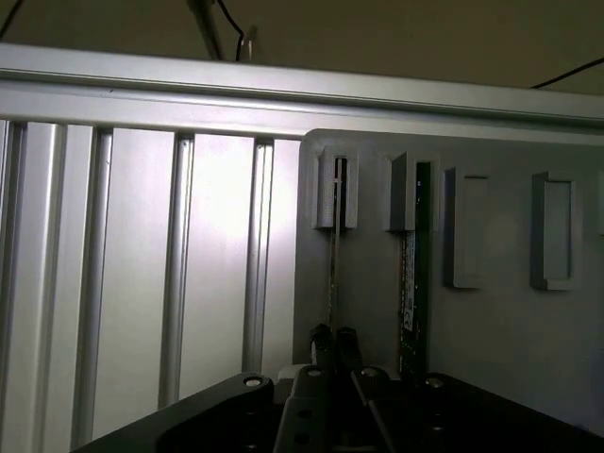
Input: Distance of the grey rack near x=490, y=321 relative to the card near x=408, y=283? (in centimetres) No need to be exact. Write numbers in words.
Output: Five centimetres
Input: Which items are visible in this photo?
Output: Black gripper, grey slotted holder, thin circuit boards, slatted silver surface, dark cables
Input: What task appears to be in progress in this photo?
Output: Handling memory modules at a slotted holder
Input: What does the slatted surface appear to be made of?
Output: The slatted surface appears to be made of silver metal.
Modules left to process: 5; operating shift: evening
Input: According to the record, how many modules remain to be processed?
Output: There are 5 modules left to process.
